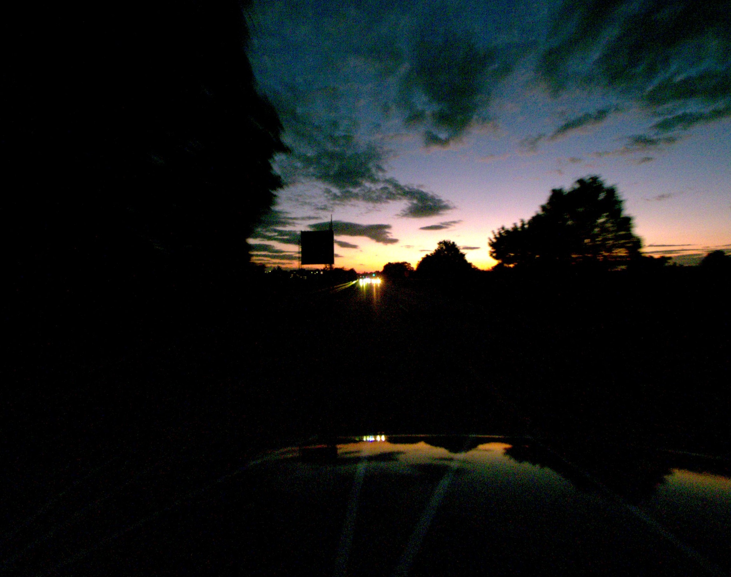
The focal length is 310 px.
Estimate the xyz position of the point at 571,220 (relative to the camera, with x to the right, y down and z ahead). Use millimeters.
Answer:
(20033, -6705, 29371)

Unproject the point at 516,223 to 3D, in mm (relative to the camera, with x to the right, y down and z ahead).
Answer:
(19847, -8622, 39660)

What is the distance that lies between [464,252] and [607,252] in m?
49.8

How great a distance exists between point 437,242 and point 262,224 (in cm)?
7008

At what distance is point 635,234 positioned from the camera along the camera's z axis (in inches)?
1170

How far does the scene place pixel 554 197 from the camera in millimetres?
30999

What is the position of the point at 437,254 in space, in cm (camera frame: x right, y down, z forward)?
(1867, -889, 7855)

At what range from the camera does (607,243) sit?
89.0 ft

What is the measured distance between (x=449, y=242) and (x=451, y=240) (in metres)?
1.32

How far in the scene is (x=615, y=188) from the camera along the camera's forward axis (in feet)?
93.4

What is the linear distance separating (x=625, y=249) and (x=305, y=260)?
3221cm

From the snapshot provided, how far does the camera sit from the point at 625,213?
27.7 m

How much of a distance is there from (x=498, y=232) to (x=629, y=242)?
14671mm

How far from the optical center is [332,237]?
109 feet

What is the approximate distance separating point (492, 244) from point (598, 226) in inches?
598

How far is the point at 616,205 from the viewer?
27.6 m

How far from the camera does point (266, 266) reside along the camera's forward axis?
52.3 ft

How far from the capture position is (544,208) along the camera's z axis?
3166cm
